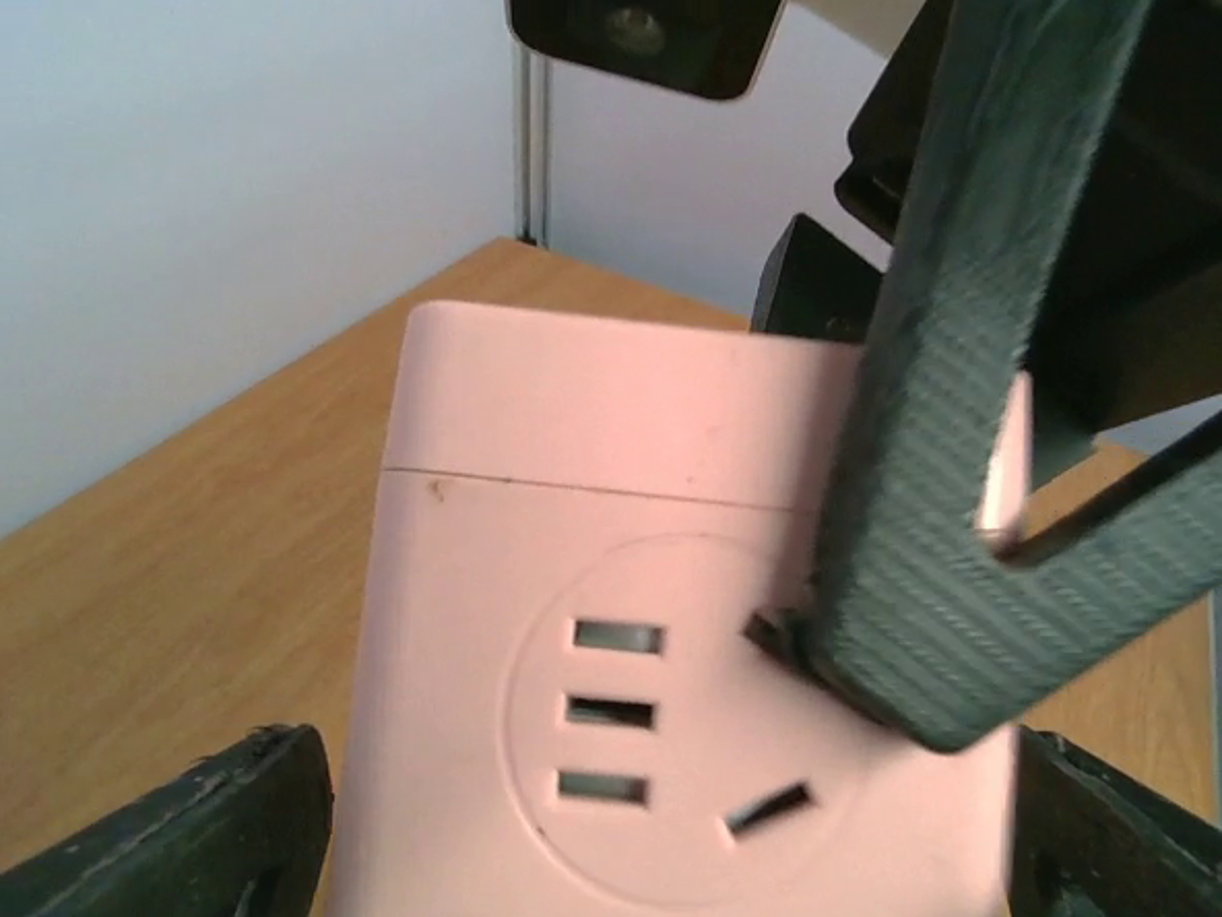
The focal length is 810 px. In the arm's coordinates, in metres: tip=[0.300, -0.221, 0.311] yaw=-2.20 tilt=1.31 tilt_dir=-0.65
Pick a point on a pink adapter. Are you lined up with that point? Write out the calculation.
Pink adapter: at (599, 800)
Spot straight below the gripper: (659, 776)
Error right in the image ~ -0.007 m
Error up in the image ~ -0.016 m
Image right, in the arm's axes = (cos(yaw), sin(yaw)) = (cos(-2.20), sin(-2.20)) = (-0.589, -0.808)
Image up, in the arm's axes = (-sin(yaw), cos(yaw)) = (0.808, -0.589)
Move = error right * image right + error up * image up = -0.007 * (-0.589, -0.808) + (-0.016) * (0.808, -0.589) = (-0.009, 0.015) m
Target = tip + move = (0.300, -0.221) + (-0.009, 0.015) = (0.291, -0.206) m
Distance to move = sqrt((-0.009)**2 + 0.015**2) = 0.017 m
Lined up (within 0.02 m)? 0.017 < 0.02, so yes
